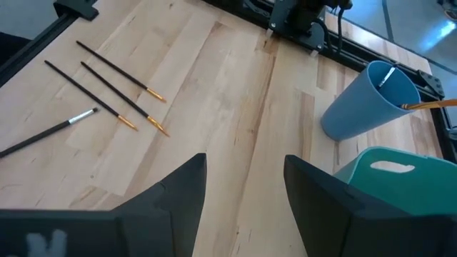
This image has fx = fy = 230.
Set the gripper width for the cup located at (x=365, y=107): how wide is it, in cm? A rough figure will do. ~7cm
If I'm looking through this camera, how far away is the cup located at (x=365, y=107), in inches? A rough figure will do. ~12in
